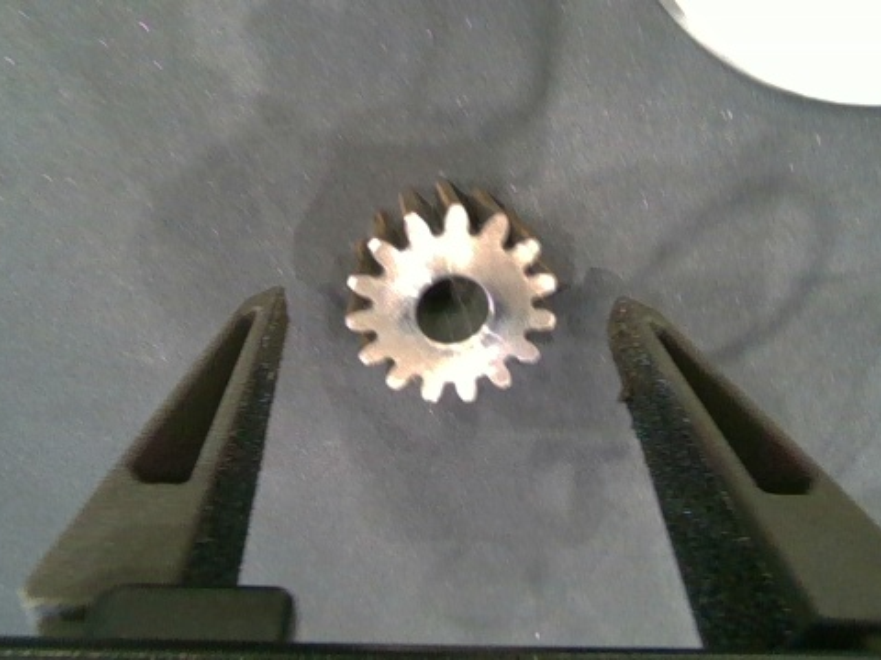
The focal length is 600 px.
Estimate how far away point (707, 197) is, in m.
0.139
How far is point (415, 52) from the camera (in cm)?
12.2
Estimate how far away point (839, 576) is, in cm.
6.6
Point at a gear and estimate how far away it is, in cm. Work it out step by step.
Location: (454, 332)
Opposite edges: (414, 378), (498, 205)
Size in pixels = sqrt((498 - 414)^2 + (378 - 205)^2) = 192 px
Actual size: about 3.9 cm
Distance = focal length * actual size / size in pixels = 600 * 3.9 / 192 = 12.2 cm
